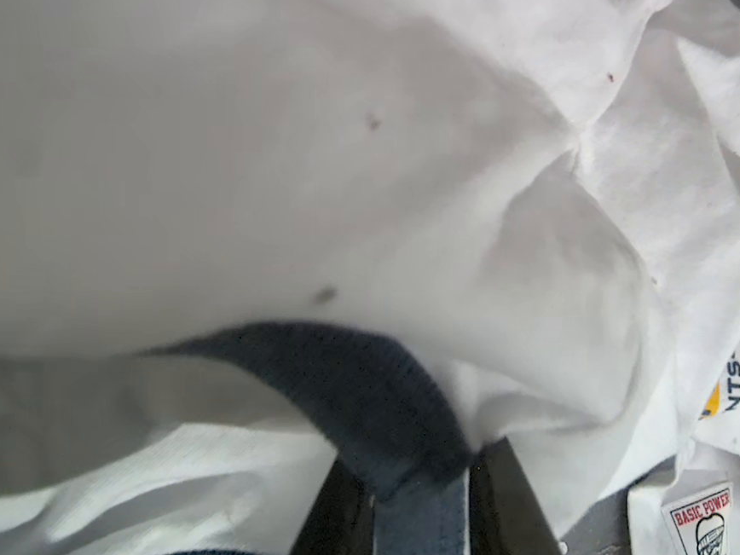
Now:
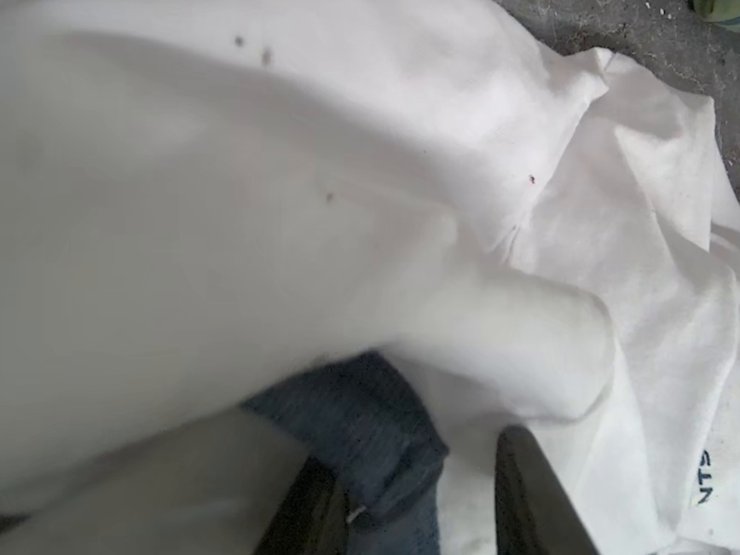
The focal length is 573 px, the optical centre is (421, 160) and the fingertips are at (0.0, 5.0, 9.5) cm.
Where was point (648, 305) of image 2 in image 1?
[700, 219]
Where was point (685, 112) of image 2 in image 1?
out of view
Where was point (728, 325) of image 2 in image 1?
out of view
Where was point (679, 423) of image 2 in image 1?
[715, 332]
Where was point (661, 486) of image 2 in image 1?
[689, 389]
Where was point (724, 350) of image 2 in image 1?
out of view
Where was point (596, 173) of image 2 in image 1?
[658, 83]
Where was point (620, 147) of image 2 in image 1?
[682, 61]
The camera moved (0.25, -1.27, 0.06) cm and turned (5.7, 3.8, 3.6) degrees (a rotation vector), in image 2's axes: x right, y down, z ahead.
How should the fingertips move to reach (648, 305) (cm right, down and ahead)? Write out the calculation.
Match in image 1: (700, 219)
Lens distortion: small, but non-square pixels can throw off triangulation
Depth ≈ 16.5 cm
Right of the camera ≈ 6.5 cm
Down from the camera ≈ 3.9 cm
From the fingertips = (right, down, depth) - fingertips = (6.5, 3.9, 16.5) - (0.0, 5.0, 9.5) = (6.5, -1.1, 7.0) cm
Between the fingers? no
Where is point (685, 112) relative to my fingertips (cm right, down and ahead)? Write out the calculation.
Match in image 1: out of view, so can't triangulate
Depth ≈ 22.6 cm
Right of the camera = (x - centre x) · depth / focal length = (685 - 421) · 22.6 / 573 = 10.4 cm
Down from the camera = (y - centre y) · depth / focal length = (112 - 160) · 22.6 / 573 = -1.9 cm
From the fingertips = (right, down, depth) - fingertips = (10.4, -1.9, 22.6) - (0.0, 5.0, 9.5) = (10.4, -6.9, 13.1) cm
Between the fingers? no
